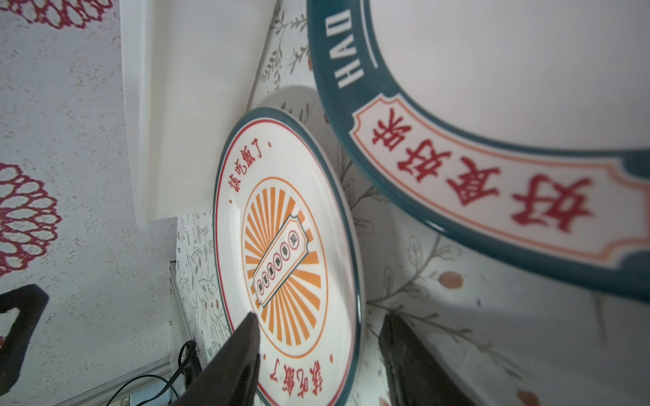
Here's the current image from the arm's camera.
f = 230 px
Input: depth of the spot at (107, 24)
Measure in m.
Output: 0.354 m
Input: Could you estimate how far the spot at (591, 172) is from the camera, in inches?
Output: 1.9 in
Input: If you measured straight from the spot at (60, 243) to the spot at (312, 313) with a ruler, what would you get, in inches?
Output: 21.5 in
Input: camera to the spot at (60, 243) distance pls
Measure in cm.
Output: 41.2 cm
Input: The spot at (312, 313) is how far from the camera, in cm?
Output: 13.2 cm
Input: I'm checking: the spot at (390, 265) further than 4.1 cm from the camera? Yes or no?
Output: yes
